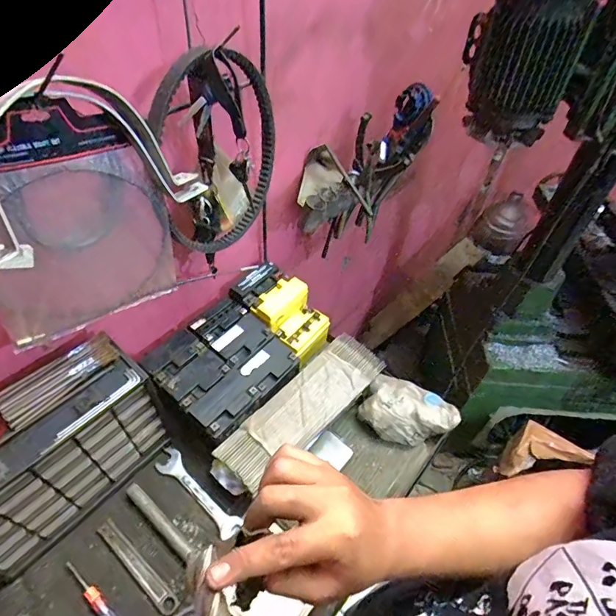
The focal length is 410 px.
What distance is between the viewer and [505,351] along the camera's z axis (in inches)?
46.36

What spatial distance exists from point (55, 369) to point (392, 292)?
4.037 feet

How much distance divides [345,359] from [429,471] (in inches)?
33.58

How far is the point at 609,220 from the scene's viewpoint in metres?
1.143

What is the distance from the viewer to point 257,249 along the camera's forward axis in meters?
0.872

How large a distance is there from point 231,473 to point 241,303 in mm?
324

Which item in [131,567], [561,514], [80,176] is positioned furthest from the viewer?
[131,567]

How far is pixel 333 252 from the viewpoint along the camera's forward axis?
1501 mm

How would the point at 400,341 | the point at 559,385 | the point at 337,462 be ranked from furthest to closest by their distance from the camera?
the point at 400,341
the point at 559,385
the point at 337,462

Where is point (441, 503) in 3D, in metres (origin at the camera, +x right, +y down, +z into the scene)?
(0.118, 0.174, 0.367)

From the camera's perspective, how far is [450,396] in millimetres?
1345

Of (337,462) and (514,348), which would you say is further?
(514,348)

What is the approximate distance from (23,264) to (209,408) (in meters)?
0.361

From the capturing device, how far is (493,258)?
6.112 ft

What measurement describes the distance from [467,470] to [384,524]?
50.02 inches

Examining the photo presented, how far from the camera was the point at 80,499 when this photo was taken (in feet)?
2.071

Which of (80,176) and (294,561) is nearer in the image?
(294,561)

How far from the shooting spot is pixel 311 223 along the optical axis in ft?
2.497

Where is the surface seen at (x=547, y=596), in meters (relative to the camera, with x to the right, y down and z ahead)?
(0.146, 0.176, 0.253)

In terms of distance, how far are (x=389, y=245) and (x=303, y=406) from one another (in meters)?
1.015

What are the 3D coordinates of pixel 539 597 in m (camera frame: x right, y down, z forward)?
(0.144, 0.180, 0.257)

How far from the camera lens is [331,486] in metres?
0.306

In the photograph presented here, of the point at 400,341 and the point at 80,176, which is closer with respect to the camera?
the point at 80,176
